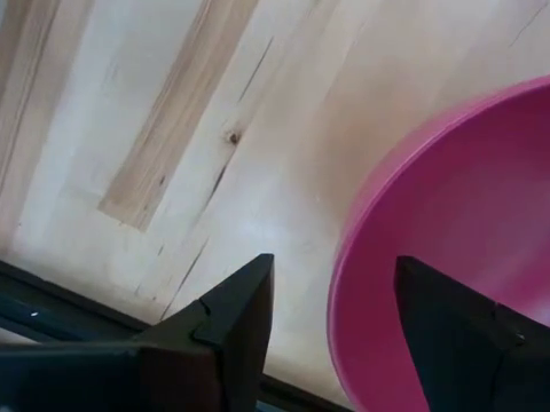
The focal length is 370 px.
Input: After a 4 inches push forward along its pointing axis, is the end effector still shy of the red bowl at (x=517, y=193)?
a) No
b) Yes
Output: a
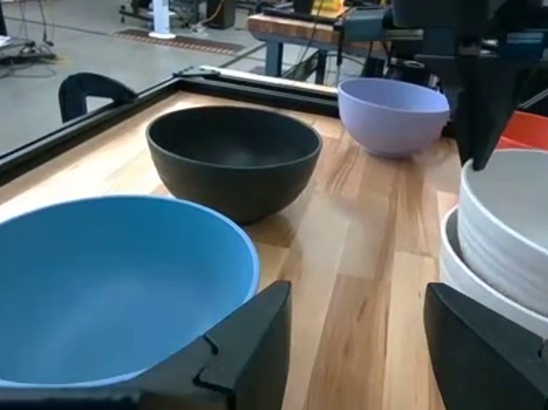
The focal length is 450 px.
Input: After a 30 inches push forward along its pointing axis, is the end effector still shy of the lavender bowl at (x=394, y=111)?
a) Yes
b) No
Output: b
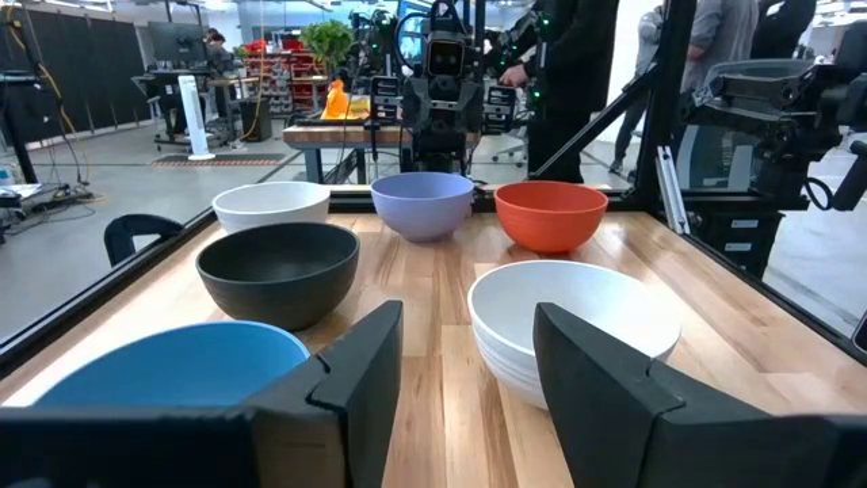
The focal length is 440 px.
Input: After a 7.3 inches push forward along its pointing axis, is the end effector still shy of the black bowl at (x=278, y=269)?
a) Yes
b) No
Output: a
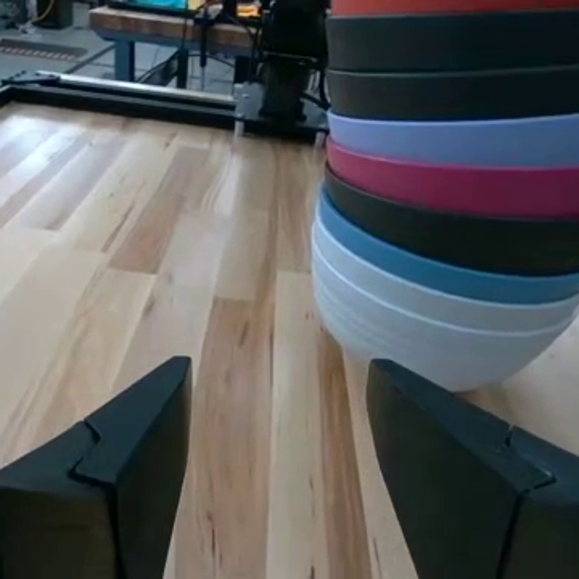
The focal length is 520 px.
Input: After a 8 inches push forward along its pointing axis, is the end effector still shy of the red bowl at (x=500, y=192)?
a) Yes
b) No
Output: b
